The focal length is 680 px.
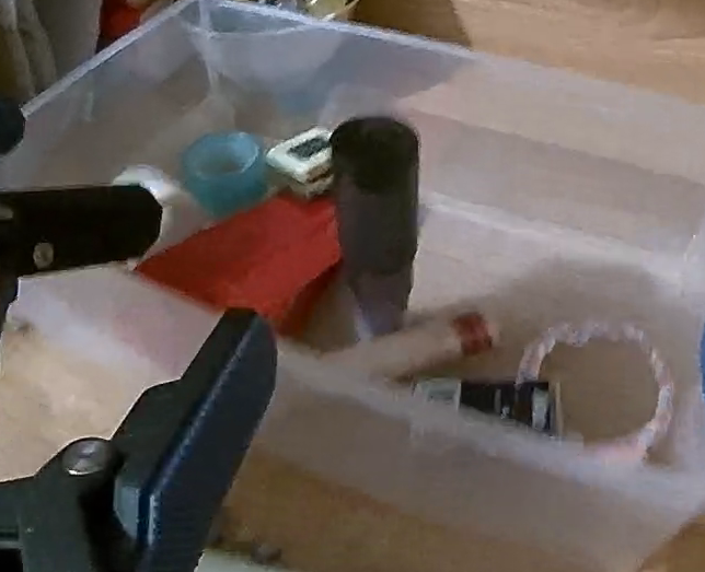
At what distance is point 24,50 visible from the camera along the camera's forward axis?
0.30 meters

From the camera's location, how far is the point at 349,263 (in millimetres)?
220

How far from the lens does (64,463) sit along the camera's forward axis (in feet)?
0.27

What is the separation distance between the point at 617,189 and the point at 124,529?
0.24 m

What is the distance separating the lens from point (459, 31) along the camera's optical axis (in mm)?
375

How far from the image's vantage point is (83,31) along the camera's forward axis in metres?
0.33

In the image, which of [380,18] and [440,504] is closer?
[440,504]

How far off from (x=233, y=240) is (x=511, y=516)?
148 mm

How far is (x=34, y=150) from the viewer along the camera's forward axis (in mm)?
238

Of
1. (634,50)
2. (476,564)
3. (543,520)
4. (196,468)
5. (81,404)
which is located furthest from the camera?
(634,50)

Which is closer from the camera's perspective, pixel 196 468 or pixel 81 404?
pixel 196 468

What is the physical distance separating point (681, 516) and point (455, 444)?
0.191 ft

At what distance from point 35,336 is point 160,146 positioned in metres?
0.11

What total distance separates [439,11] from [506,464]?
0.30 meters

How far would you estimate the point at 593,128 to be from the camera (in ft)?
0.82

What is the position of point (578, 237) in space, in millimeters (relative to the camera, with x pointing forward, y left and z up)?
(284, -98, 20)

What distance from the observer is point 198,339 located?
17.8 cm

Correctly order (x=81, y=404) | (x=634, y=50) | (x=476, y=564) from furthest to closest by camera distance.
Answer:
(x=634, y=50) > (x=81, y=404) > (x=476, y=564)

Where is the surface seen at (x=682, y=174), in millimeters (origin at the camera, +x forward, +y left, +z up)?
(244, -131, 42)

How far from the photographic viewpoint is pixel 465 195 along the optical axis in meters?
0.30

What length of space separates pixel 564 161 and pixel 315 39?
12.0cm

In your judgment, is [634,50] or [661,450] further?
[634,50]

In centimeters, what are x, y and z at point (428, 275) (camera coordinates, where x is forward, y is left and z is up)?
(27.7, -3.1, 0.4)
